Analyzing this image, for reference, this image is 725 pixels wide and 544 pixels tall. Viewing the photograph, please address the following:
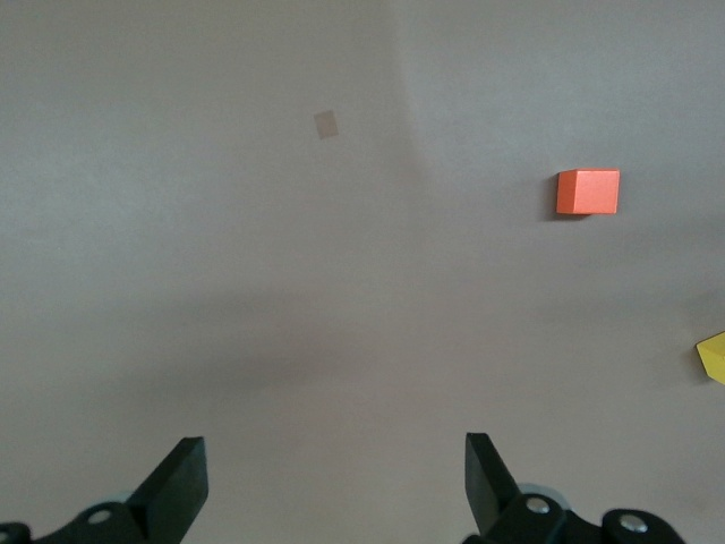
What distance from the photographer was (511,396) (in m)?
0.577

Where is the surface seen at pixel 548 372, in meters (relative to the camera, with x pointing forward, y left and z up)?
(0.570, -0.238, -0.124)

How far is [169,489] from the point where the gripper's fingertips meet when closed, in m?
0.062

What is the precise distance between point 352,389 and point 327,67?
1.311ft

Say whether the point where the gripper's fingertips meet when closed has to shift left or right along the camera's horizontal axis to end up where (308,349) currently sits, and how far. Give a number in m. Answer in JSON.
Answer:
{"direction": "left", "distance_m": 0.064}

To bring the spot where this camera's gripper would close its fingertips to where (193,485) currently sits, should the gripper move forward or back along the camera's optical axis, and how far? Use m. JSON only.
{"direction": "back", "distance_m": 0.025}

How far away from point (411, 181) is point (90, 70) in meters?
0.404

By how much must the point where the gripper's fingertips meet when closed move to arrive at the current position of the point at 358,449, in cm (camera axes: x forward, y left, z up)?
(42.8, 0.0, -17.1)

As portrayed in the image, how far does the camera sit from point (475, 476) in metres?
0.139

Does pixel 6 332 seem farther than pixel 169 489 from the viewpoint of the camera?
Yes

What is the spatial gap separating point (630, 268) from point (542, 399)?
202 mm

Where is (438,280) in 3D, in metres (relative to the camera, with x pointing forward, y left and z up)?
(0.553, -0.092, -0.004)

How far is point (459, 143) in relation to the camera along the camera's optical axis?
20.65 inches

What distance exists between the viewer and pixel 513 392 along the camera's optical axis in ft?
1.889

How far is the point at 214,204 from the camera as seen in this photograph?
54.0cm

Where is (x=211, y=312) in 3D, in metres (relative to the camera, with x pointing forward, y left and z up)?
(0.563, 0.199, -0.045)

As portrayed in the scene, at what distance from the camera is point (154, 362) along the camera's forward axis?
22.66 inches

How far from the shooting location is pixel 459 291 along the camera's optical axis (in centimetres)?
55.5

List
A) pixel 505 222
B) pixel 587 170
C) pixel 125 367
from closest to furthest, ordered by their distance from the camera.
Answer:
pixel 587 170 < pixel 505 222 < pixel 125 367

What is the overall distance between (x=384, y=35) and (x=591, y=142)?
0.906 feet

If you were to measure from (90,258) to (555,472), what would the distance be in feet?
2.217

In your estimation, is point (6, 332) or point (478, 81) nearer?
point (478, 81)

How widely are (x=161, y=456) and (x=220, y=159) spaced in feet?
1.340

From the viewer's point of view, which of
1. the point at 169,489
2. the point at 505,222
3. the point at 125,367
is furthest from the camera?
the point at 125,367

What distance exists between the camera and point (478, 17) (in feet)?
1.642

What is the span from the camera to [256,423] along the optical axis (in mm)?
588

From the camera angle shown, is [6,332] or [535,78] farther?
[6,332]
